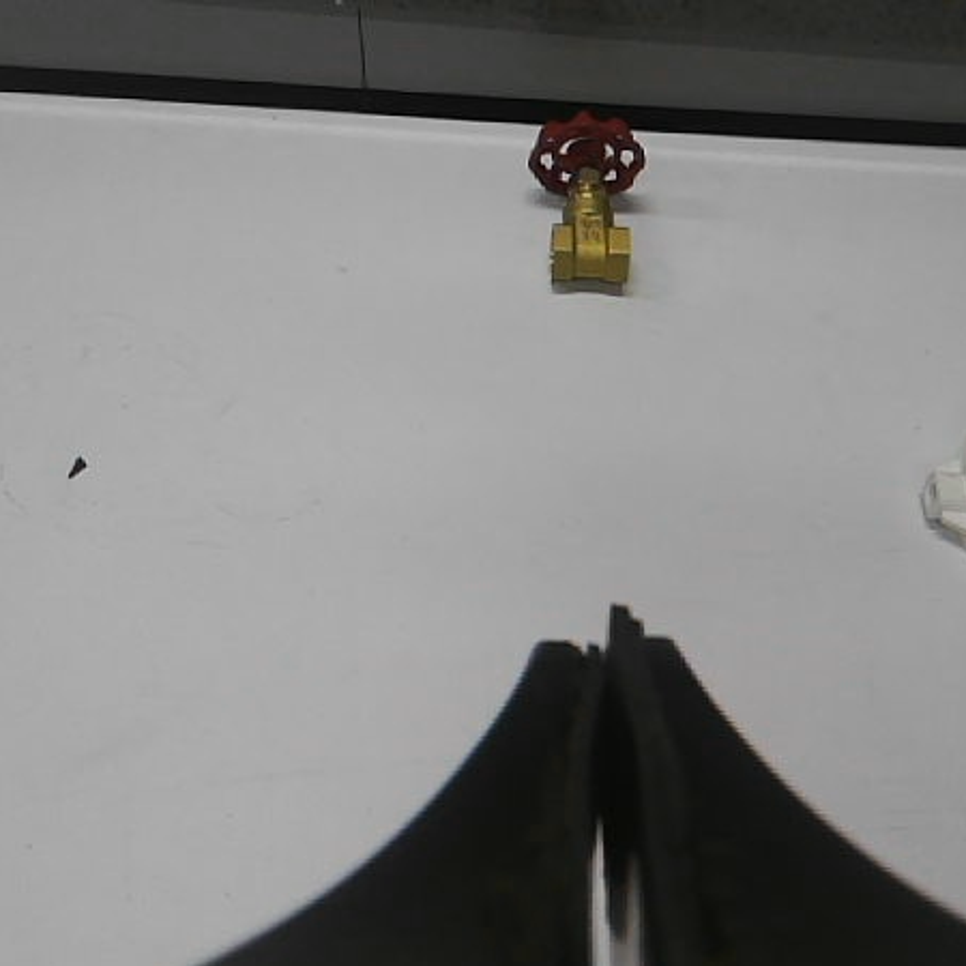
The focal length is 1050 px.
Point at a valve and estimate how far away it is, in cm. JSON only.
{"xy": [587, 159], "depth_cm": 48.0}
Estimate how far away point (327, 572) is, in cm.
36.3
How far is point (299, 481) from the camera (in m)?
0.386
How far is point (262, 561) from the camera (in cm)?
36.3
